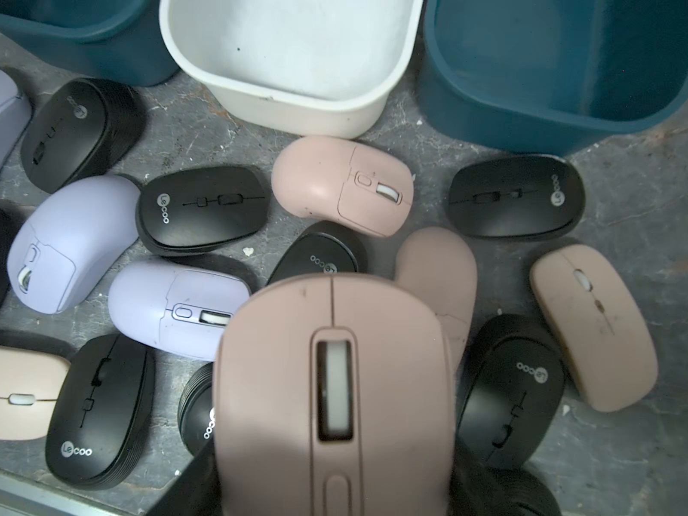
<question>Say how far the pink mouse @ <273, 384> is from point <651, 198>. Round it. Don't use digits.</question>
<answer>Thirty-two centimetres.</answer>
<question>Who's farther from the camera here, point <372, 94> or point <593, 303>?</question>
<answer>Point <593, 303>.</answer>
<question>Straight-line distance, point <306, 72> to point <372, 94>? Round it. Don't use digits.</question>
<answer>Ten centimetres.</answer>
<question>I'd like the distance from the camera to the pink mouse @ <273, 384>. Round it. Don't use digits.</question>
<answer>Seven centimetres.</answer>
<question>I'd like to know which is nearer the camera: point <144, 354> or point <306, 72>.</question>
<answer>Point <144, 354>.</answer>
